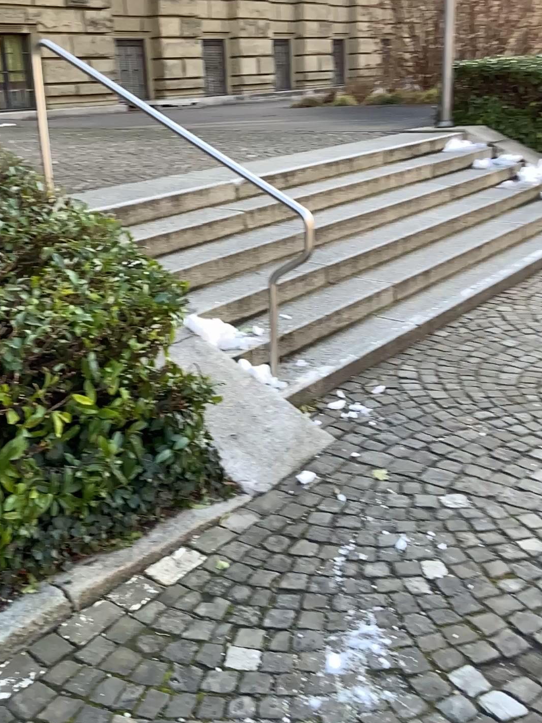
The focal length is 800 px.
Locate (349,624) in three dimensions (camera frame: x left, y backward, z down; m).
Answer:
(-0.24, -2.50, 0.80)

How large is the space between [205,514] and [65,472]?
0.67 metres

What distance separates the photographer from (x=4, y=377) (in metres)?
2.55

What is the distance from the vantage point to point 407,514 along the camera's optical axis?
310 cm

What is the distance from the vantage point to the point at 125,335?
2902 mm

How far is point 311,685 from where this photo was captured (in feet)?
7.40

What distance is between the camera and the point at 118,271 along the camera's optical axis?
3.03 metres

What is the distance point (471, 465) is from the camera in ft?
11.3

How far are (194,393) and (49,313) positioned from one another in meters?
0.69

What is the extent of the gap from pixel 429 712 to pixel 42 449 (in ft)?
4.48

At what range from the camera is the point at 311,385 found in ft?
13.6

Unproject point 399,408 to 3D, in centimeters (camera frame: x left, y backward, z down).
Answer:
(-63, -401, 23)

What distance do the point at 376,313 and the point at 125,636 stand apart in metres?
2.99

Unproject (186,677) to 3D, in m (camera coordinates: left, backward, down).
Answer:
(0.24, -2.30, 0.89)

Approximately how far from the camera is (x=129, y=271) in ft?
10.1

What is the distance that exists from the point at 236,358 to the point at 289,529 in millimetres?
1165

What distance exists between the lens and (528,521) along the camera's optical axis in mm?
3010

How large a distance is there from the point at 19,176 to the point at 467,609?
7.99ft
